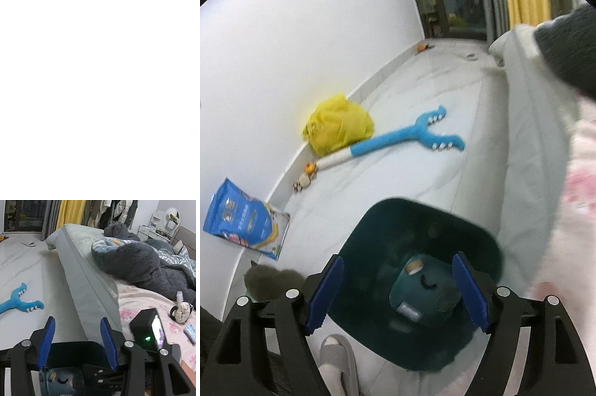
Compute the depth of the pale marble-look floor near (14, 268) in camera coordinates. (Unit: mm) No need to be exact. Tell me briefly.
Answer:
The pale marble-look floor near (14, 268) sits 969 millimetres from the camera.
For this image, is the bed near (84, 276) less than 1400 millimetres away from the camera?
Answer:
Yes
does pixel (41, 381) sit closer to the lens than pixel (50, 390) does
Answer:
Yes
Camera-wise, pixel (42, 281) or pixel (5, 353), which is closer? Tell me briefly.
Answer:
Of pixel (42, 281) and pixel (5, 353), the camera is closer to pixel (5, 353).
